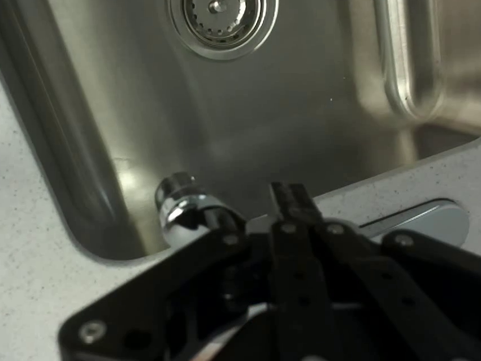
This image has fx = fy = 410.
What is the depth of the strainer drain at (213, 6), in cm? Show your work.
Real size ≈ 11.5 cm
Opposite edges: (169, 6), (277, 6)
Size in pixels = 277 − 169 = 108 px
Depth = focal length × real size / size in pixels = 410 × 11.5 / 108 = 43.7 cm
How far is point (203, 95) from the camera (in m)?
0.446
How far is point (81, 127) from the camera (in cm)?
40.3
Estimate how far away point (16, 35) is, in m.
0.352
